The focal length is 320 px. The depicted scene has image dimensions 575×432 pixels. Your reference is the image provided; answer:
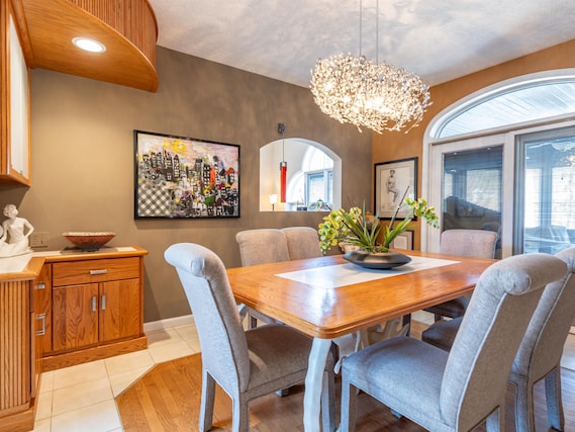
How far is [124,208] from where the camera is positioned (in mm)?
2915

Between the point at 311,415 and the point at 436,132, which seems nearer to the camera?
the point at 311,415

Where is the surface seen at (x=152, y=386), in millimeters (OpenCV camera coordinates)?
(-893, 1126, 2101)

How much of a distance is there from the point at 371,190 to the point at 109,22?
3.76 m

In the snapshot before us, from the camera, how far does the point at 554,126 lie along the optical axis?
10.3ft

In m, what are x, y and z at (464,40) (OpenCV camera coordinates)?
(1.64, -1.62, 2.99)

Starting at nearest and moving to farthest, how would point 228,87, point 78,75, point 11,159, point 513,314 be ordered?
point 513,314 → point 11,159 → point 78,75 → point 228,87

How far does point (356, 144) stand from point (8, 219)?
396 centimetres

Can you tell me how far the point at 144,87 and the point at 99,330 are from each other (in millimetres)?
2114

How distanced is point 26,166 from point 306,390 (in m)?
2.49

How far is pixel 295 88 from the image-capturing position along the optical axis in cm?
401

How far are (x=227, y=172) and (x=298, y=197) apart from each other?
4153 millimetres

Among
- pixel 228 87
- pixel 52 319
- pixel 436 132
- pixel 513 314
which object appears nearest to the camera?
pixel 513 314

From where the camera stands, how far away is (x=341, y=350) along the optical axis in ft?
7.16

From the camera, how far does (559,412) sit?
5.46 feet

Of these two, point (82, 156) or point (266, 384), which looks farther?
point (82, 156)

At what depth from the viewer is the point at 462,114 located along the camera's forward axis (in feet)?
12.8

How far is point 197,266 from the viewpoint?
1142 millimetres

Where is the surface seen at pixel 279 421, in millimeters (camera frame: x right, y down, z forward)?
(-45, 1139, 1778)

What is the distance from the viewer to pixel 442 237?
3.11 m

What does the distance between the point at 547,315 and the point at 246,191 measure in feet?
9.24

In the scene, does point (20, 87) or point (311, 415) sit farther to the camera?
point (20, 87)

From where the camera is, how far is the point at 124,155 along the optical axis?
291cm
